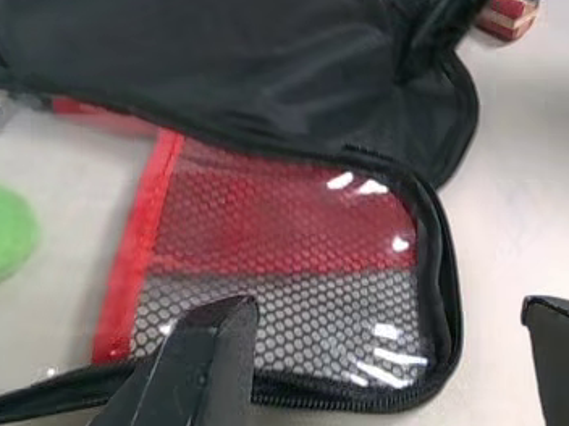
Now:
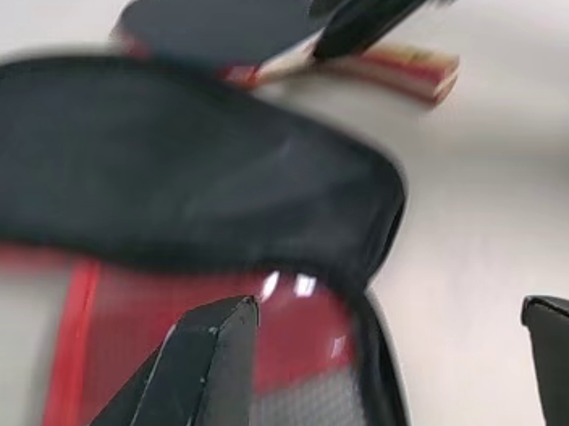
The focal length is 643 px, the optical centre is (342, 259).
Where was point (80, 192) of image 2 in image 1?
[168, 65]
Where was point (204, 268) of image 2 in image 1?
[283, 152]
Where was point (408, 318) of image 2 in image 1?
[469, 235]
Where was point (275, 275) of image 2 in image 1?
[348, 174]
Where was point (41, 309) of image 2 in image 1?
[125, 161]
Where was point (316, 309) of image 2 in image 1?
[384, 209]
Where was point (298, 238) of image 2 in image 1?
[374, 142]
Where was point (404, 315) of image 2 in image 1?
[466, 231]
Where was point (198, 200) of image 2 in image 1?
[281, 92]
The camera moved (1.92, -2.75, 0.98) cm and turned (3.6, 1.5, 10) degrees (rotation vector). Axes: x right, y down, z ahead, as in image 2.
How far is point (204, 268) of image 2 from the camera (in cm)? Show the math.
In image 1: (283, 152)
Lens distortion: small
Without the rotation = (283, 152) rotated by (-3.6, -1.5, -10) degrees = (252, 206)
Parallax in y = 206 - 268 = -62 px
Pixels from centre = 206 - 259 = -53 px
Depth = (focal length * move down - pixels from centre * move ahead) / parallax = (643 * (-2.75) - (-53) * 0.98) / (-62) = (-1768.25 - (-51.94)) / (-62) = -1716.31 / (-62) = 27.7 cm
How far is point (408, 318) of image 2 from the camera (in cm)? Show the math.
In image 1: (469, 235)
Lens distortion: small
Without the rotation = (469, 235) rotated by (-3.6, -1.5, -10) degrees = (449, 255)
Parallax in y = 255 - 318 = -63 px
Pixels from centre = 255 - 259 = -4 px
Depth = (focal length * move down - pixels from centre * move ahead) / parallax = (643 * (-2.75) - (-4) * 0.98) / (-63) = (-1768.25 - (-3.92)) / (-63) = -1764.33 / (-63) = 28.0 cm
